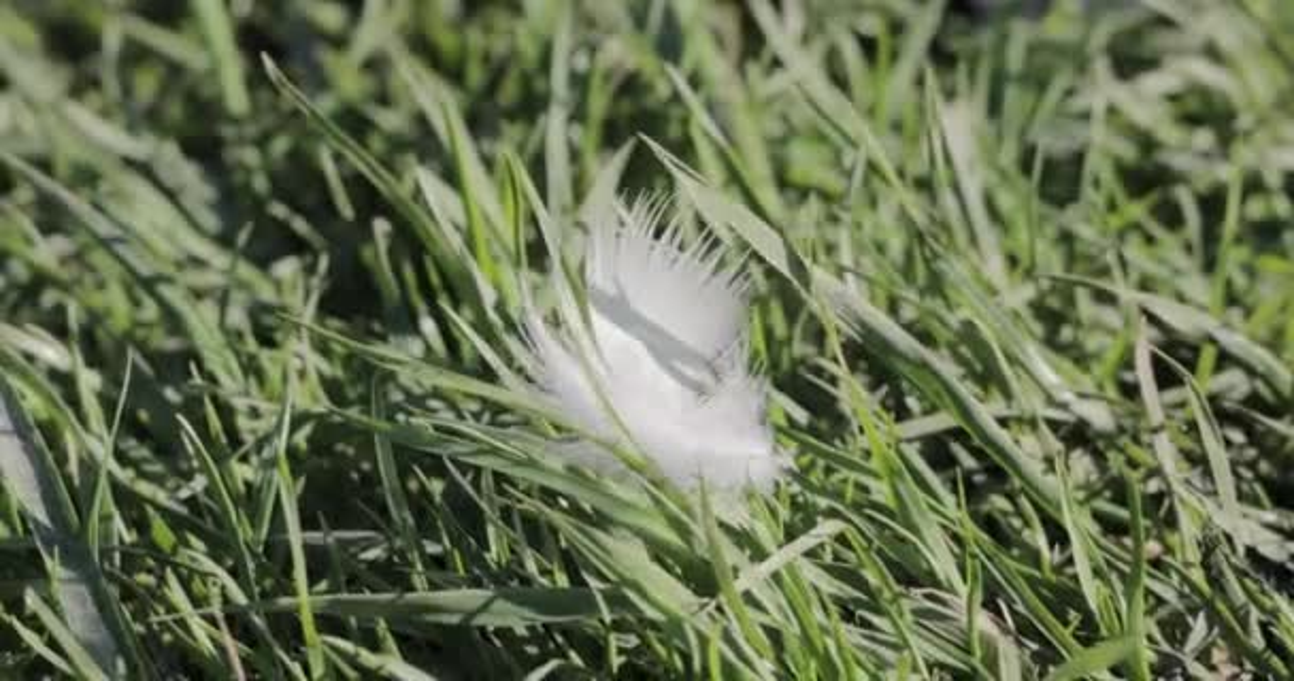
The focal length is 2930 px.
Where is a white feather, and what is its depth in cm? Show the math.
Pixel: (658, 358)
Opposite edges: (592, 230), (726, 486)
Apparent size = √((726 − 592)² + (486 − 230)²) = 289 px
Actual size ≈ 4.3 cm
Depth = focal length × actual size ÷ apparent size = 2930 × 4.3 ÷ 289 = 43.6 cm
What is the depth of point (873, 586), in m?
0.414
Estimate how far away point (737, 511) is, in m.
0.419
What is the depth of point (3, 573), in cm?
44.3
